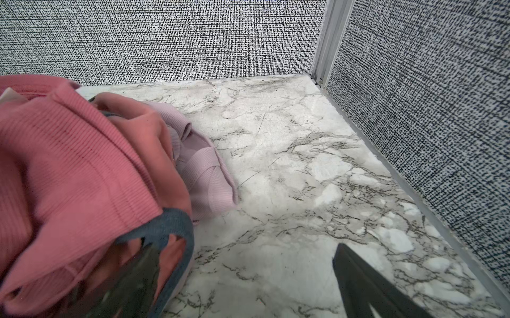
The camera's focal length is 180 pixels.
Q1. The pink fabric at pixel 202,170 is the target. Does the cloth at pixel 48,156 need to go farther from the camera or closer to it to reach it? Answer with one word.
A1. farther

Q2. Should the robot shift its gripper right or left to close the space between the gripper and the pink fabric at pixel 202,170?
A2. left

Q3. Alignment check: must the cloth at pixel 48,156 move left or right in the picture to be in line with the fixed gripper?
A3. right

